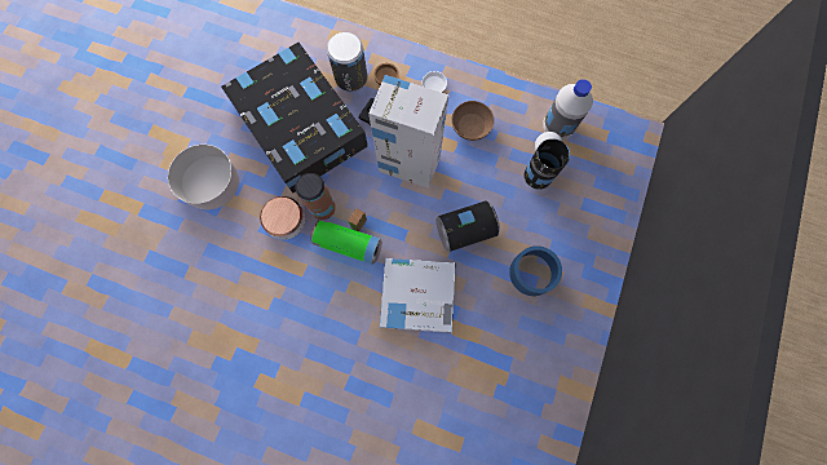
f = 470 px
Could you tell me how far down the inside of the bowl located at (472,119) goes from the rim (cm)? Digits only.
2.7

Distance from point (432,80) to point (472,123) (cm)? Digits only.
13.7

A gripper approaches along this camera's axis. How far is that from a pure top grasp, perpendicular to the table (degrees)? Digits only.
15

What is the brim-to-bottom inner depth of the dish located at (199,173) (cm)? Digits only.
4.9

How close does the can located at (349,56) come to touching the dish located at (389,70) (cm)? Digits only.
1.5

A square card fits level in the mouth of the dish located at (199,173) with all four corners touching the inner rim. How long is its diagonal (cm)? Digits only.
12.5

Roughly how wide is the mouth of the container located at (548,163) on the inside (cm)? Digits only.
5.9

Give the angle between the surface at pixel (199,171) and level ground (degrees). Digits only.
0

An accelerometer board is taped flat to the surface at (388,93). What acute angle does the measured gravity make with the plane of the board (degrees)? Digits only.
90

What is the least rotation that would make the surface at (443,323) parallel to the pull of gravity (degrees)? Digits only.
89

